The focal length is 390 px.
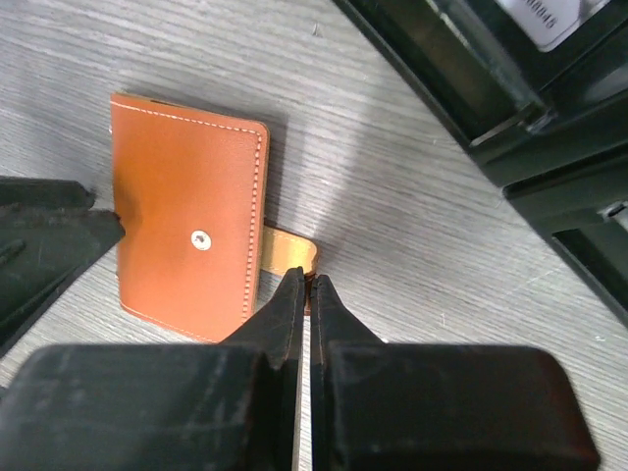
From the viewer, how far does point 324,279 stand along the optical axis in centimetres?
13.4

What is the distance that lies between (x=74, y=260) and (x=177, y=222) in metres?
0.042

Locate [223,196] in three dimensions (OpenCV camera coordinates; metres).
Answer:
(-0.037, -0.015, 0.155)

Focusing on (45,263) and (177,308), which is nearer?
(45,263)

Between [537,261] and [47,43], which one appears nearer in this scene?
[537,261]

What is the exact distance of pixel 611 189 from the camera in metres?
0.081

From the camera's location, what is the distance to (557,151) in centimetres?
8.5

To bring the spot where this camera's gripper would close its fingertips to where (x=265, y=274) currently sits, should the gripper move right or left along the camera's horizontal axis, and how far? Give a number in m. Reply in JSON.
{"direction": "left", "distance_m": 0.020}

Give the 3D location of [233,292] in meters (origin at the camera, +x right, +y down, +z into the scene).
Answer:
(-0.036, 0.026, 0.170)

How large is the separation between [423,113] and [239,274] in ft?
0.319

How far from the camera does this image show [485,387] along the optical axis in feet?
0.106

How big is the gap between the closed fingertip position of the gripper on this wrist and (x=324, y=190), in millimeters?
37

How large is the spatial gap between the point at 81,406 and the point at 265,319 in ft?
0.211

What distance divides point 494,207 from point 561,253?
0.120ft

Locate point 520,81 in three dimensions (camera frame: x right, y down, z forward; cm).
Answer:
(4.7, -3.5, 8.8)

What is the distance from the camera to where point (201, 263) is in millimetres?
169

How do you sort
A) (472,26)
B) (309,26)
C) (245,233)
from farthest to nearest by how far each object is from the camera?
(245,233) > (309,26) > (472,26)

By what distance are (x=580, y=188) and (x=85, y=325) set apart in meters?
0.263

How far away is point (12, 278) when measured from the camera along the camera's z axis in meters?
0.137

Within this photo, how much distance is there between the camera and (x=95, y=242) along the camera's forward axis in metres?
0.157

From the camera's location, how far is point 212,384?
32mm

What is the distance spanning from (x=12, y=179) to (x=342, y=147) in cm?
15.0

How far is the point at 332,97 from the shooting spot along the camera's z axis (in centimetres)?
14.4

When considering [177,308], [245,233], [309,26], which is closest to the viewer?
[309,26]

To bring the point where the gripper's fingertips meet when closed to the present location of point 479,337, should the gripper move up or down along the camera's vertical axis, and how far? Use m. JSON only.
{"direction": "down", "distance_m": 0.024}

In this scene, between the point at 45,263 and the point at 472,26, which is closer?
the point at 472,26

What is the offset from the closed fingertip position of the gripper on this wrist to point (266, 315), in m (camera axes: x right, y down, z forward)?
(-0.010, 0.002, -0.052)
